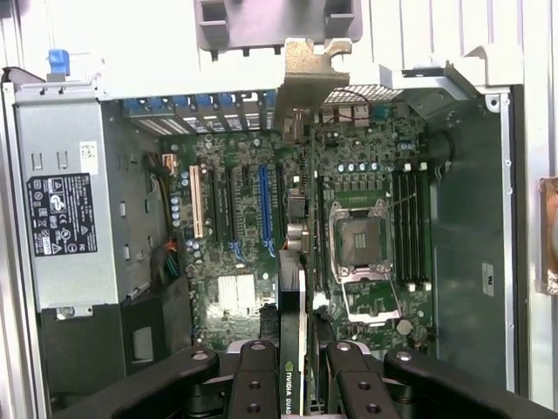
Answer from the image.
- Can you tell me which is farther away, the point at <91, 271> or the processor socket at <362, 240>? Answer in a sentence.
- The farther one is the processor socket at <362, 240>.
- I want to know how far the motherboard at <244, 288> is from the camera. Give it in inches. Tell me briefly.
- Roughly 16.7 inches.
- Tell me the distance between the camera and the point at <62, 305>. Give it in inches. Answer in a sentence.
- It's roughly 10.8 inches from the lens.
